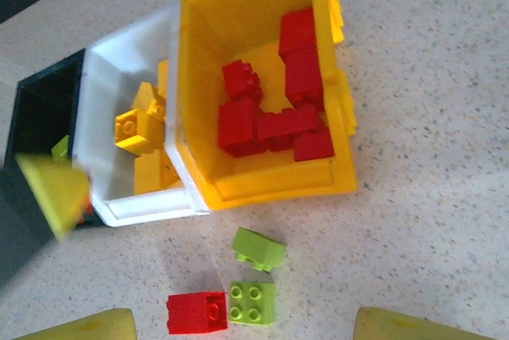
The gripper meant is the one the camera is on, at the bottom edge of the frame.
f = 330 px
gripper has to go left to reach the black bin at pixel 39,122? Yes
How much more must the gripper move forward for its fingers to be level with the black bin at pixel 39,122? 0.330 metres
